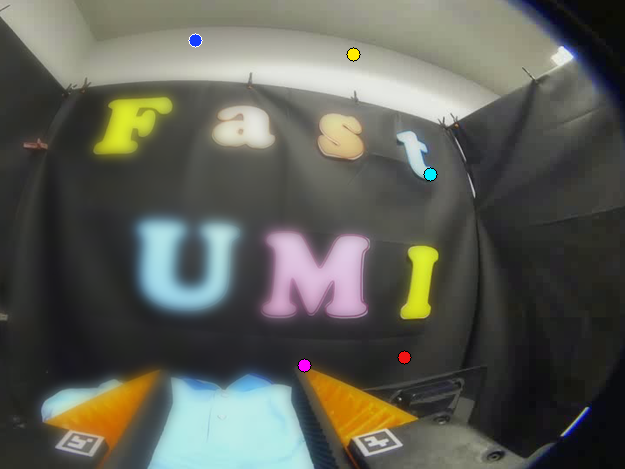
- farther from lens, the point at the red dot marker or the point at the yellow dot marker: The point at the yellow dot marker.
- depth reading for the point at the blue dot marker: 98.1 centimetres.
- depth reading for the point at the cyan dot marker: 116.3 centimetres.
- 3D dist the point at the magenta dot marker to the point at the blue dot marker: 163.7 centimetres.
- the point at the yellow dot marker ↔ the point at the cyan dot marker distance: 78.9 centimetres.
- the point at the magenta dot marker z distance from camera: 82.2 centimetres.
